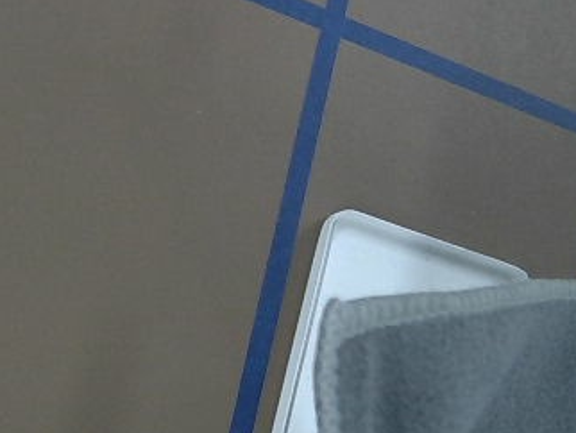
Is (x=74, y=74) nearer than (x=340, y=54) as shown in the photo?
Yes

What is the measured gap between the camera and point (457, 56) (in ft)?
1.289

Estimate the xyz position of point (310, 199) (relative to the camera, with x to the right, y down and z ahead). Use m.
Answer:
(0.010, -0.007, 0.356)

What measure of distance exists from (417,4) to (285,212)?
4.70 inches

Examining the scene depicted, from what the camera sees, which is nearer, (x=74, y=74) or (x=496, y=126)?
(x=74, y=74)

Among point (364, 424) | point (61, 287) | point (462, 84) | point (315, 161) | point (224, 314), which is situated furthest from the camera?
point (462, 84)

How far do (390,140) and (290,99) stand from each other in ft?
0.169

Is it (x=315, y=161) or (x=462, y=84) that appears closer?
(x=315, y=161)

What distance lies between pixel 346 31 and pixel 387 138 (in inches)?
2.01

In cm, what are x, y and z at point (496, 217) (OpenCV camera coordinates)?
(9.8, 0.0, 39.5)

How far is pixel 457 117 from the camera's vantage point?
0.391 m

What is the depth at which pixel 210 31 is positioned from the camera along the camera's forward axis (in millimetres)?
343

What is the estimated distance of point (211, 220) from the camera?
337 mm

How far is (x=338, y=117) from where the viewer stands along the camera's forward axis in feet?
1.197

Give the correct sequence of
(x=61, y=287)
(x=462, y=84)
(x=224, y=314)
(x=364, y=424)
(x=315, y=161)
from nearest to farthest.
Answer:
1. (x=364, y=424)
2. (x=61, y=287)
3. (x=224, y=314)
4. (x=315, y=161)
5. (x=462, y=84)

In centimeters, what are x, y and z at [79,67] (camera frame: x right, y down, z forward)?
(-8.1, -5.8, 32.0)

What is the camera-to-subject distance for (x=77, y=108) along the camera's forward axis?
0.318 meters

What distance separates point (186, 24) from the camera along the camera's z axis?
0.339 meters

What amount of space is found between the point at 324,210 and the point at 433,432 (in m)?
0.193

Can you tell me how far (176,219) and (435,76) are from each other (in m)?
0.142

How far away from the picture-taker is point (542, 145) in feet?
1.345

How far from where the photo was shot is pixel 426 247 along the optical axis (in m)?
0.374

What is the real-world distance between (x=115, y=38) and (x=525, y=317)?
204 millimetres
